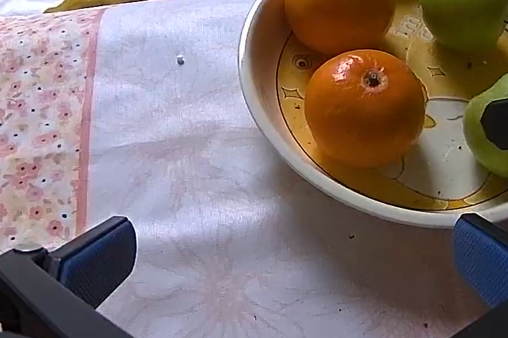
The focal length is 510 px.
Operator: In which direction, rightward or leftward from the camera, would a sideways sweep of the small orange at (363,101) bring it into contact with the green apple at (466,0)? Return JSON.
Robot: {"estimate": "rightward"}
Operator: If the image is read out row by row starting from the top, is the small orange at (363,101) reached before the green apple? Return JSON.
Robot: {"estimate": "no"}
Operator: To push the green apple off the farther of the photo's left and right edges, which side of it do I poke, left or right? Return JSON.
Robot: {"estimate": "right"}
Operator: If this photo were rotated 180 degrees, which would then sit nearer the bottom edge, the green apple or the small orange at (363,101)? Return JSON.
Robot: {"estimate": "the green apple"}
Operator: Which way does the small orange at (363,101) travel if it's shoved inward, toward the photo's middle, right or left? Return JSON.
Robot: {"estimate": "left"}
